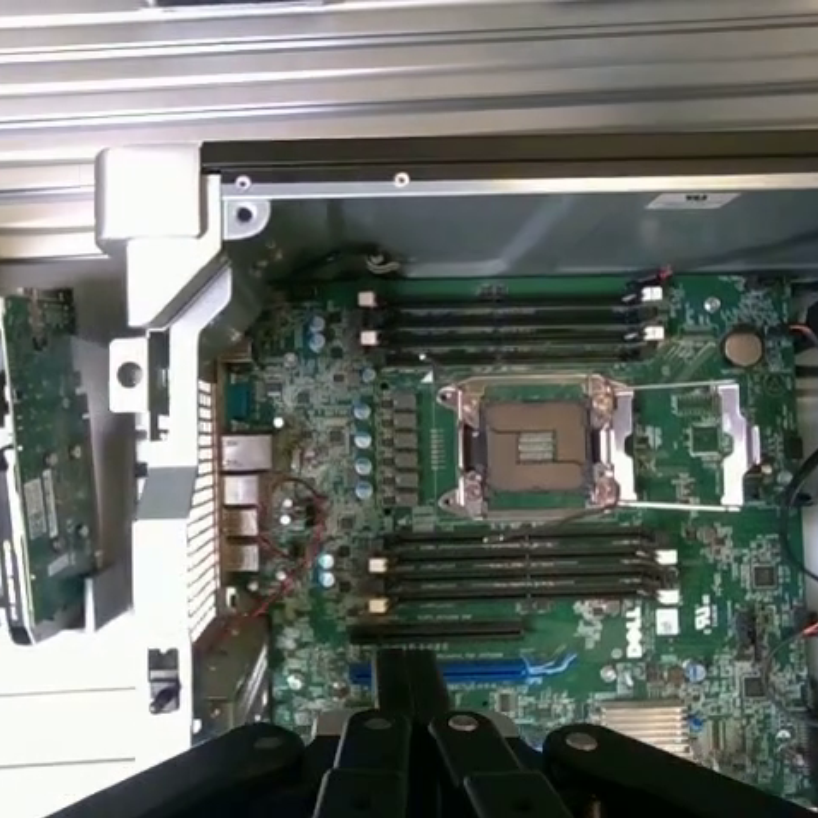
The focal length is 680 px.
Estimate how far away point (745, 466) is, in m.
0.307
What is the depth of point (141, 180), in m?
0.211
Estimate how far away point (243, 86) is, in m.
0.387
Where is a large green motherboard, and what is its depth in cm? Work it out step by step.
Pixel: (534, 469)
Edges: (260, 539), (775, 537)
Size in pixels = sqrt((775 - 260)**2 + (539 - 537)**2) = 515 px
Actual size ~ 27.5 cm
Distance = focal length * actual size / size in pixels = 680 * 27.5 / 515 = 36.3 cm
